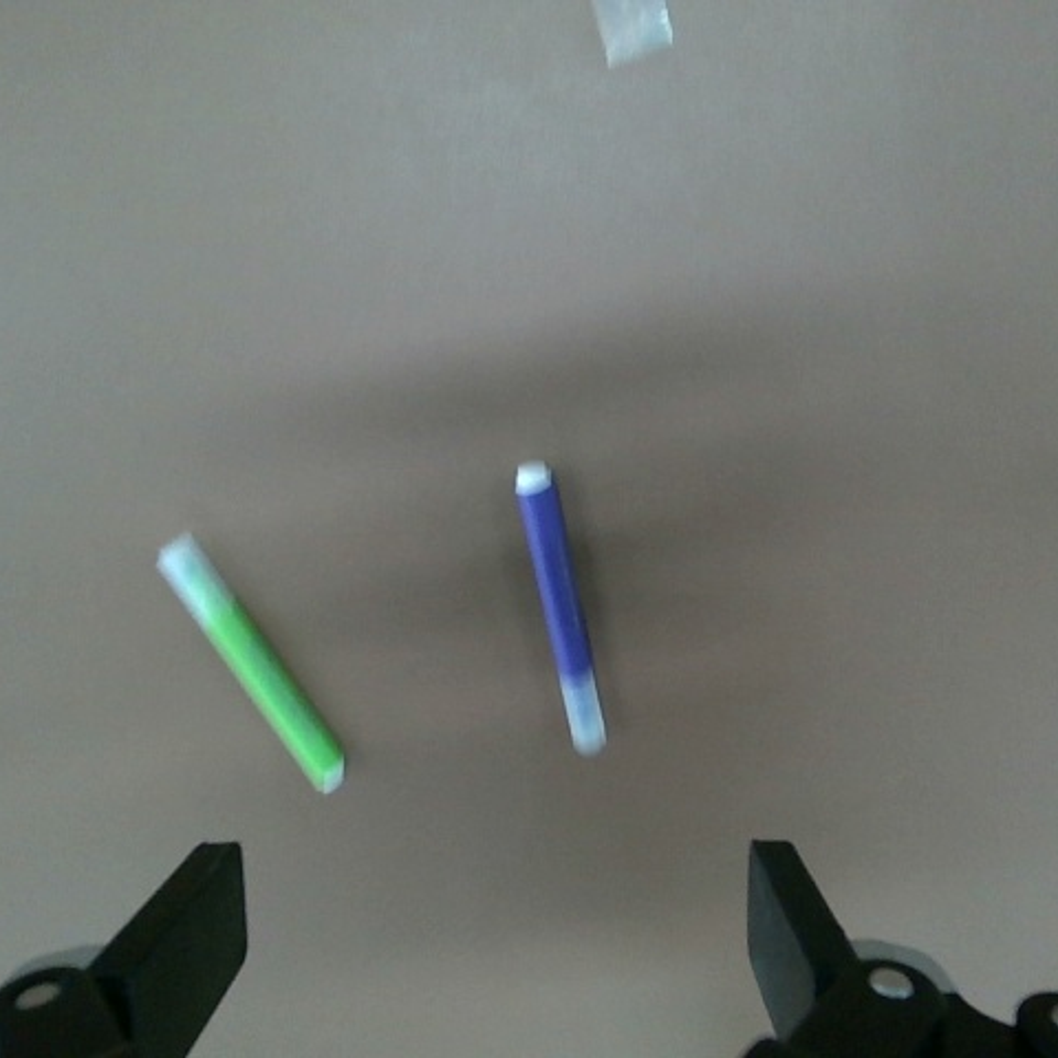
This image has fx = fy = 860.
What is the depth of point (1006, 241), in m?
0.319
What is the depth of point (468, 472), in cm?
35.7
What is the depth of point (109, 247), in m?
0.328
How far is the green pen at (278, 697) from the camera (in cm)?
39.9
